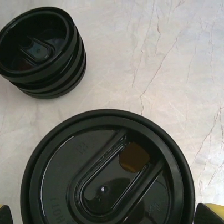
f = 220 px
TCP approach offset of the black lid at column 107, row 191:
23 mm
